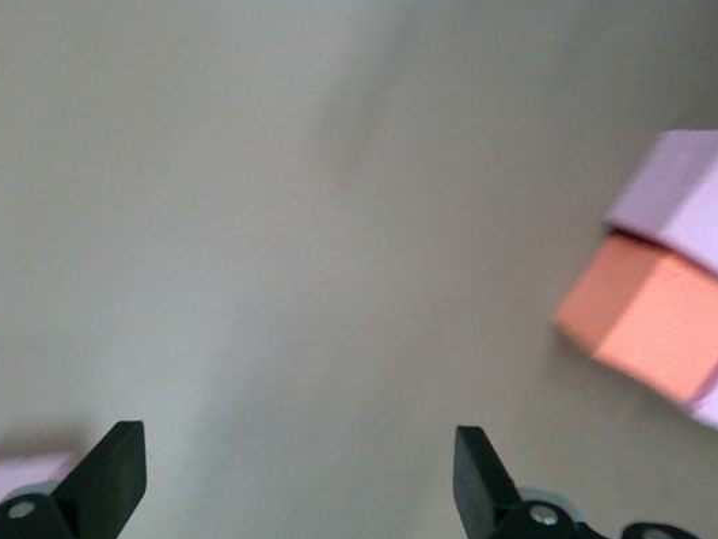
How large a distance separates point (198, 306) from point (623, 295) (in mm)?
252

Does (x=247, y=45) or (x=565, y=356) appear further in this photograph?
(x=565, y=356)

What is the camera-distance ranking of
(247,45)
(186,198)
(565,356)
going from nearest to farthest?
(247,45)
(186,198)
(565,356)

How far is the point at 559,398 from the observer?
356 millimetres

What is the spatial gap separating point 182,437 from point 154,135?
0.203m

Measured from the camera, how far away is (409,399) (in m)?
0.354

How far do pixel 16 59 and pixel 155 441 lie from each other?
0.258 metres

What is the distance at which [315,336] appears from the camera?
13.43 inches

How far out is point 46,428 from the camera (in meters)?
0.355

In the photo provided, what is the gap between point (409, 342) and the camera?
1.128ft

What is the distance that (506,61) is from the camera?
0.301m

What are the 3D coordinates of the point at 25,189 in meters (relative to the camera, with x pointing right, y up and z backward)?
(-0.207, 0.049, -0.313)

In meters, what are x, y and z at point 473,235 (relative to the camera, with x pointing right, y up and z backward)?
(0.070, 0.021, -0.326)

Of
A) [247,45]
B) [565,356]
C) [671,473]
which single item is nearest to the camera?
[247,45]

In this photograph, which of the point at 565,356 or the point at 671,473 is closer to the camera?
the point at 565,356

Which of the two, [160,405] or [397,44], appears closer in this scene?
[397,44]

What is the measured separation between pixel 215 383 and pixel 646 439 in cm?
29.3

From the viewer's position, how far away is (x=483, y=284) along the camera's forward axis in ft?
1.098

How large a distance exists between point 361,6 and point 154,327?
23.5cm

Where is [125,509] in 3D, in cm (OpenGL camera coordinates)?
(-6.1, -6.3, -13.5)

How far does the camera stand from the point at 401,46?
0.975ft

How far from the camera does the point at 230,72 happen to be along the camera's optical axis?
29.8 cm

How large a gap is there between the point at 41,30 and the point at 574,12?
30.5cm
